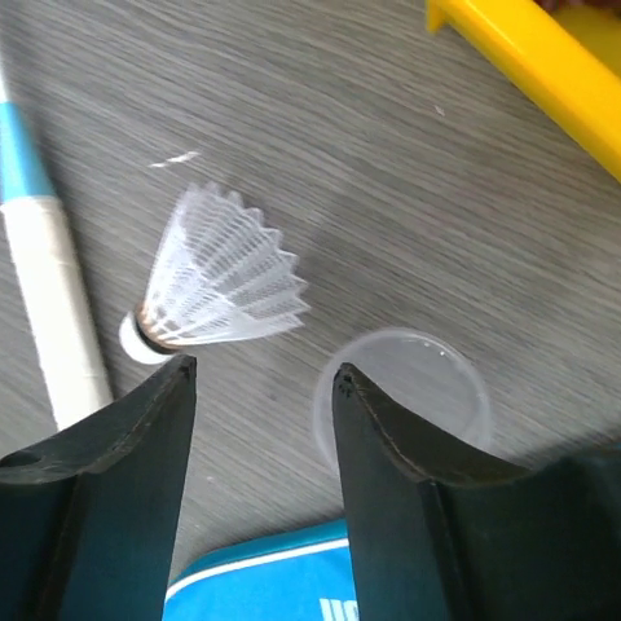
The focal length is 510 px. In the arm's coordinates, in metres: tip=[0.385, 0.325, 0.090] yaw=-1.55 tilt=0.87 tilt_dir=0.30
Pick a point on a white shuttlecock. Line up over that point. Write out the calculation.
White shuttlecock: pixel (212, 303)
Going straight down, the gripper lands at: (315, 346)
Offset right in the picture: about -0.024 m
Offset up in the picture: about 0.019 m
Picture right, in the arm's axes = (cos(yaw), sin(yaw)) = (cos(-1.55), sin(-1.55)) = (0.021, -1.000)
Picture up, in the arm's axes = (-sin(yaw), cos(yaw)) = (1.000, 0.021)
Move = offset right * picture right + offset up * picture up = -0.024 * (0.021, -1.000) + 0.019 * (1.000, 0.021) = (0.018, 0.024) m
Goal = tip + move = (0.385, 0.325) + (0.018, 0.024) = (0.403, 0.349) m
Distance to move = sqrt(0.018^2 + 0.024^2) = 0.030 m
Lined up already (within 0.02 m)? 0.030 >= 0.02, so no
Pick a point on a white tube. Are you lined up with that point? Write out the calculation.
White tube: pixel (40, 242)
Going straight down, the gripper lands at: (315, 346)
Offset right in the picture: about -0.118 m
Offset up in the picture: about 0.044 m
Picture right, in the arm's axes = (cos(yaw), sin(yaw)) = (cos(-1.55), sin(-1.55)) = (0.021, -1.000)
Picture up, in the arm's axes = (-sin(yaw), cos(yaw)) = (1.000, 0.021)
Move = offset right * picture right + offset up * picture up = -0.118 * (0.021, -1.000) + 0.044 * (1.000, 0.021) = (0.042, 0.119) m
Goal = tip + move = (0.385, 0.325) + (0.042, 0.119) = (0.427, 0.444) m
Distance to move = sqrt(0.042^2 + 0.119^2) = 0.126 m
Lined up (within 0.02 m)? 0.126 >= 0.02, so no
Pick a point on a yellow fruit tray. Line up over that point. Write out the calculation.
Yellow fruit tray: pixel (603, 74)
Going straight down, the gripper lands at: (315, 346)
Offset right in the picture: about 0.087 m
Offset up in the picture: about 0.077 m
Picture right, in the arm's axes = (cos(yaw), sin(yaw)) = (cos(-1.55), sin(-1.55)) = (0.021, -1.000)
Picture up, in the arm's axes = (-sin(yaw), cos(yaw)) = (1.000, 0.021)
Move = offset right * picture right + offset up * picture up = 0.087 * (0.021, -1.000) + 0.077 * (1.000, 0.021) = (0.079, -0.085) m
Goal = tip + move = (0.385, 0.325) + (0.079, -0.085) = (0.464, 0.240) m
Distance to move = sqrt(0.079^2 + (-0.085)^2) = 0.116 m
Lined up already (within 0.02 m)? 0.116 >= 0.02, so no
